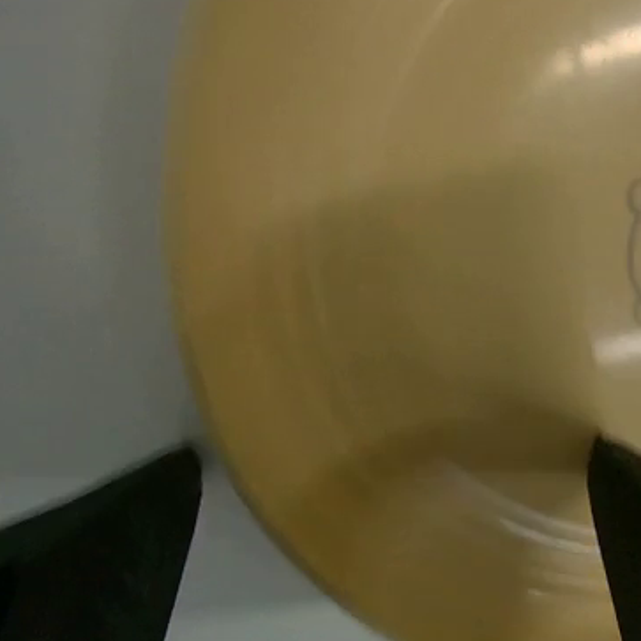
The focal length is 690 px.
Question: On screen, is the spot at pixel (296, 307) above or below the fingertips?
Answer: In the picture, the spot at pixel (296, 307) is above the fingertips.

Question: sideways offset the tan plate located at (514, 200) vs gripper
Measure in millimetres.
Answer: 23 mm to the right, roughly.

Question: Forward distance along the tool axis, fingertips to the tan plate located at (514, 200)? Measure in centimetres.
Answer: Around 2 cm forward.

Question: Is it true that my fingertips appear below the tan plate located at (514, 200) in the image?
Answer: Yes.

